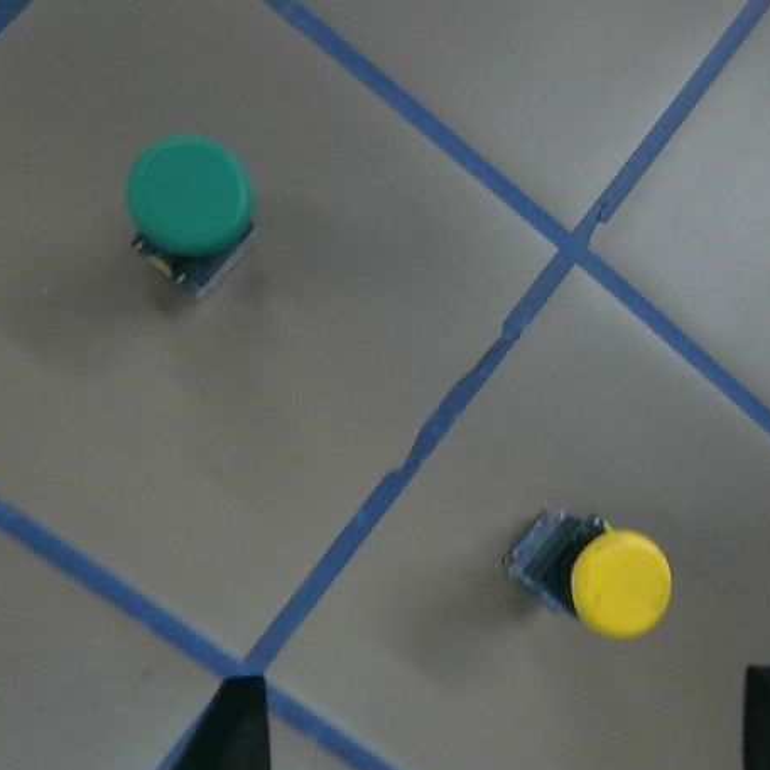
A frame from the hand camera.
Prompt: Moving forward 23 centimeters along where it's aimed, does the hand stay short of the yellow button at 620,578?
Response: nope

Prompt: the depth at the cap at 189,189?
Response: 24.4 centimeters

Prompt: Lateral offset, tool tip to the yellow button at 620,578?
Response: 5.0 centimeters to the right

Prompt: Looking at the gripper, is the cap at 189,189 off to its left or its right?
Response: left

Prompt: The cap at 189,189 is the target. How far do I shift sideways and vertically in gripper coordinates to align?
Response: 9.1 centimeters to the left and 11.5 centimeters up

